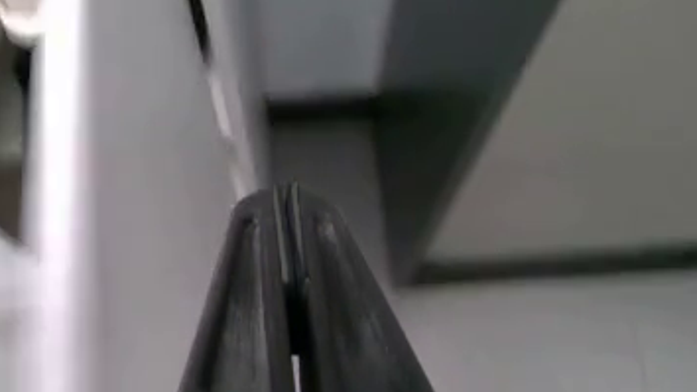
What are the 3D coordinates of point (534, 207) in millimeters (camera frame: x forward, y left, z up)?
(713, -188, -13)

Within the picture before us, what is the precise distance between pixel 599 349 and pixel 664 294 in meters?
0.132

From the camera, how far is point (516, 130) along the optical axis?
1.804ft

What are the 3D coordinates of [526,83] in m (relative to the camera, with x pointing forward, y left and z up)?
(0.484, -0.120, 0.077)

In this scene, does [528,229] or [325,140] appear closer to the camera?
[528,229]

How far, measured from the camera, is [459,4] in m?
0.577

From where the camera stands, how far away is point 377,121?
1.051m

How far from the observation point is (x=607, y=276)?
1.046 metres

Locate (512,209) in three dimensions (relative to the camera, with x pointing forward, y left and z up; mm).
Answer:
(711, -166, -15)

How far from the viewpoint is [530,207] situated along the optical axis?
71.2 cm

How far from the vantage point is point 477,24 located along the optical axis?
53.3 cm

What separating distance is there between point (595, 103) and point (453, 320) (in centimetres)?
55.3

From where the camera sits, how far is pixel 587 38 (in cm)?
44.5

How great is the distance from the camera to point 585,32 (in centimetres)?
43.8

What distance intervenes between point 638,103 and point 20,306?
876mm

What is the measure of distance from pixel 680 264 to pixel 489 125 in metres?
0.623

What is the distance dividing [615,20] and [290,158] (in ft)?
2.329

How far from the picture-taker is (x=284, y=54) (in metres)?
0.940

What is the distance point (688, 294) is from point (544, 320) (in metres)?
0.216
